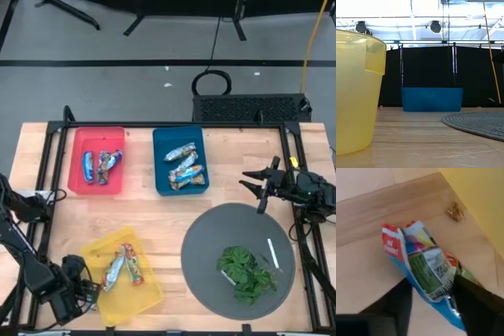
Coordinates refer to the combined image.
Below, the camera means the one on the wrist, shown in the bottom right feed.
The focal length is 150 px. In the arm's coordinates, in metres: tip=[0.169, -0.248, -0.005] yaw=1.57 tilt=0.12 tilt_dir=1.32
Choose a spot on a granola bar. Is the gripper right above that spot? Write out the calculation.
Granola bar: pixel (423, 263)
Going straight down, the gripper lands at: (431, 279)
Error right in the image ~ -0.009 m
Error up in the image ~ 0.022 m
Image right, in the arm's axes = (cos(yaw), sin(yaw)) = (cos(1.57), sin(1.57)) = (0.001, 1.000)
Image up, in the arm's axes = (-sin(yaw), cos(yaw)) = (-1.000, 0.001)
Move = error right * image right + error up * image up = -0.009 * (0.001, 1.000) + 0.022 * (-1.000, 0.001) = (-0.022, -0.009) m
New position = tip + move = (0.169, -0.248) + (-0.022, -0.009) = (0.147, -0.257) m
Length of the move = sqrt((-0.022)**2 + (-0.009)**2) = 0.024 m
Lined up (within 0.02 m)? 0.024 >= 0.02, so no
